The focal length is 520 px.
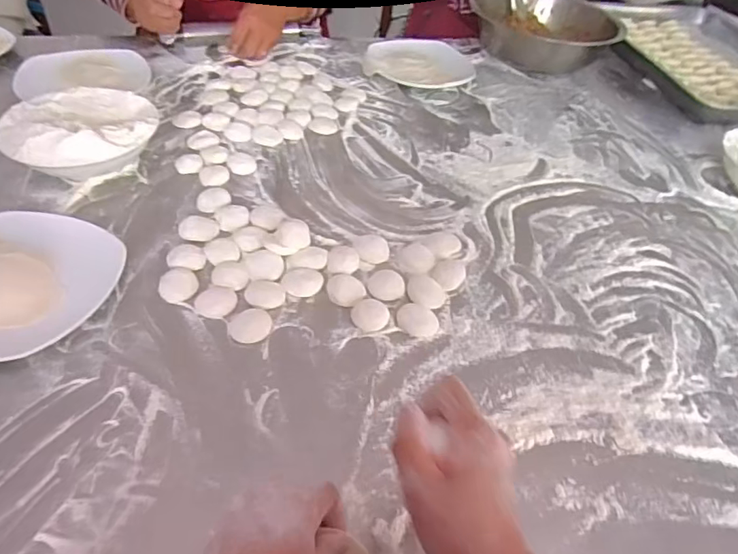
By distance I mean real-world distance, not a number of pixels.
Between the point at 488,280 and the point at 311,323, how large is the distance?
0.207 meters

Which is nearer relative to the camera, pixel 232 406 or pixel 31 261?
pixel 232 406

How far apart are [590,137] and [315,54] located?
20.15 inches

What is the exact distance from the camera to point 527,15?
1.103 metres

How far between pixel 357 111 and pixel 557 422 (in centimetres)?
56.1

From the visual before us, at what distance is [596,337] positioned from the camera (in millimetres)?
542

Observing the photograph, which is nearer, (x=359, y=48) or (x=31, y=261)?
(x=31, y=261)

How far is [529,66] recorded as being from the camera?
99.2 cm

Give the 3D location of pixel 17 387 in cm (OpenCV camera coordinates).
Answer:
(-29.2, 9.2, 43.4)

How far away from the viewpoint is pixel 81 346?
46.8cm

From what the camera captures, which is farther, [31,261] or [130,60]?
[130,60]

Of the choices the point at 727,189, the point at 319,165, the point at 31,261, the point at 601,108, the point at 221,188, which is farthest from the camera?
the point at 601,108

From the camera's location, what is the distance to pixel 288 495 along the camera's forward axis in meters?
0.311

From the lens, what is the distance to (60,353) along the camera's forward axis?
460mm

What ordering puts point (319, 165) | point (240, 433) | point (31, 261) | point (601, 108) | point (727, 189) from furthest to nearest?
point (601, 108)
point (727, 189)
point (319, 165)
point (31, 261)
point (240, 433)

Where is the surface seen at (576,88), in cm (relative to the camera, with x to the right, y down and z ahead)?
(38.9, -35.2, 98.1)

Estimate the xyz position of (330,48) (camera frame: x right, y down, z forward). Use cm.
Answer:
(-7.5, -44.1, 101.0)

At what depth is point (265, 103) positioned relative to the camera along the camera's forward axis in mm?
804

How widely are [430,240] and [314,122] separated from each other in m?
0.295

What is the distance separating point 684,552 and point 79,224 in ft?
2.046

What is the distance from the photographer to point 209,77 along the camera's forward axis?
0.857 m

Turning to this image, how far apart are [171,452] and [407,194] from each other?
0.422 meters

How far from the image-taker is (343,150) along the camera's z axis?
2.440ft
